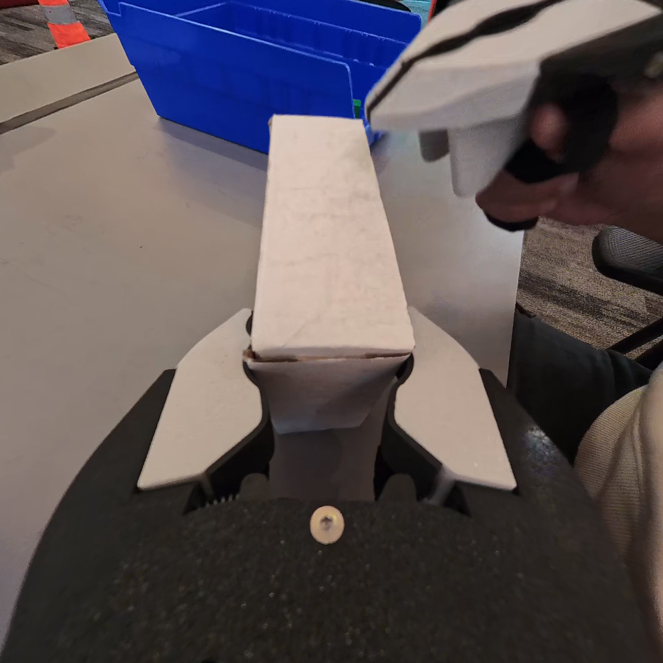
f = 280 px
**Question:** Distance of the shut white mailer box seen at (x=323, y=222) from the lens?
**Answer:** 113 mm

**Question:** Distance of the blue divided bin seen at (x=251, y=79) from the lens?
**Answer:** 268 mm

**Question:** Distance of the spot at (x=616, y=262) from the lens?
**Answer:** 262 mm

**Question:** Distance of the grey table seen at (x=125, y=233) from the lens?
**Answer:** 250 mm

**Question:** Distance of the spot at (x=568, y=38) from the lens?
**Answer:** 92 mm

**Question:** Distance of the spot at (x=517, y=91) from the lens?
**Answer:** 97 mm

